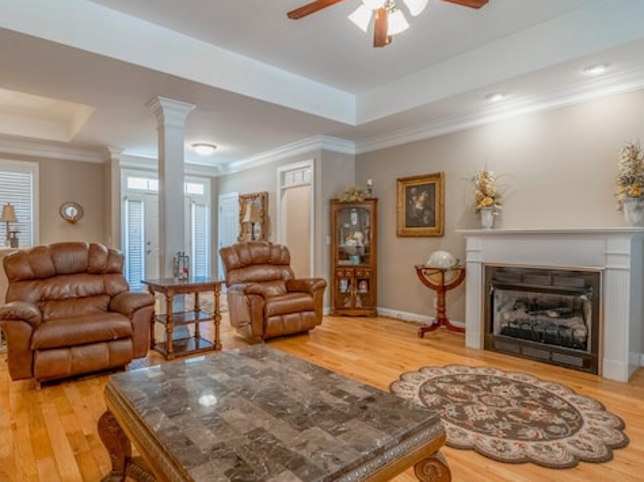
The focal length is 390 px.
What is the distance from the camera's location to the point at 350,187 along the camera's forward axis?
5.97m

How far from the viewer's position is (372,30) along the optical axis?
11.5 feet

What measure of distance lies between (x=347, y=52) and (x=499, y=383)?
3.34m

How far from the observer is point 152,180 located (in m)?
7.32

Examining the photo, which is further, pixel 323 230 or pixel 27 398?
pixel 323 230

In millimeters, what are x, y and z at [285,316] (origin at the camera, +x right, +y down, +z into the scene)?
(-413, 848, 4343)

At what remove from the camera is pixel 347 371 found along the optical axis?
3.34 m

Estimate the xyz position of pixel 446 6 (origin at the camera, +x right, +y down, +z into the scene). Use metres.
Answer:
(0.99, -1.87, 3.07)

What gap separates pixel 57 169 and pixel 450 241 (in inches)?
248

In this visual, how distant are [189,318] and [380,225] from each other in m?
3.06

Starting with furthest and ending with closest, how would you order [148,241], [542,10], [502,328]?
[148,241], [502,328], [542,10]

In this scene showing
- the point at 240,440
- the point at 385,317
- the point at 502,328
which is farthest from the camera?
the point at 385,317

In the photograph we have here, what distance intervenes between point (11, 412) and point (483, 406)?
3.19 m

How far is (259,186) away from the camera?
23.5ft

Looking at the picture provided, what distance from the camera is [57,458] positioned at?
2.06m

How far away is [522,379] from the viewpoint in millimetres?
3142

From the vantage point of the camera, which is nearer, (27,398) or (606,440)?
(606,440)

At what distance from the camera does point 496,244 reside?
4.00 metres

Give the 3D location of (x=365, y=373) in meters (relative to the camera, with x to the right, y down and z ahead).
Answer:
(0.37, 1.14, 3.31)

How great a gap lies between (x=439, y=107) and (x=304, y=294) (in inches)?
105

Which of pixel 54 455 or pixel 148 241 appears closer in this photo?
pixel 54 455

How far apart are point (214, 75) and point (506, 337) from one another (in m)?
3.93

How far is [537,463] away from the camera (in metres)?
2.00
